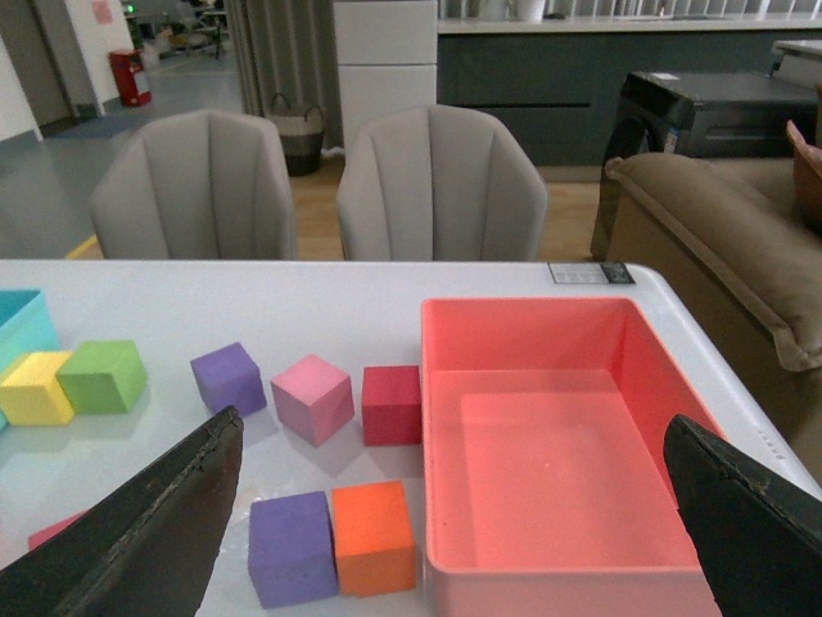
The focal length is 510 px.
As shown by the wrist cam, the gripper reaches the orange cube @ (375, 549) in aim by moving down.
I need to move sideways to line up with the orange cube @ (375, 549), and the move is 35 mm to the left.
The axial distance from the jaws to the orange cube @ (375, 549) is 167 mm.
